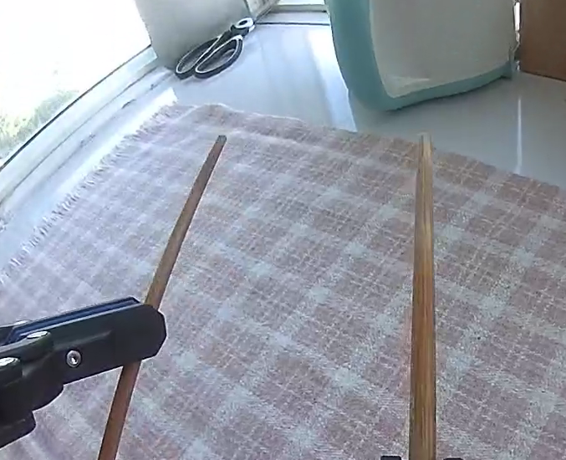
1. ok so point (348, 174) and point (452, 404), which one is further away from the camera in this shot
Point (348, 174)
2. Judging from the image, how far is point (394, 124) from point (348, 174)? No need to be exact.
7 cm
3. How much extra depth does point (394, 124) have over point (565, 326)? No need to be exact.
18 cm
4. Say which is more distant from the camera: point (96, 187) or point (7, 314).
Point (96, 187)
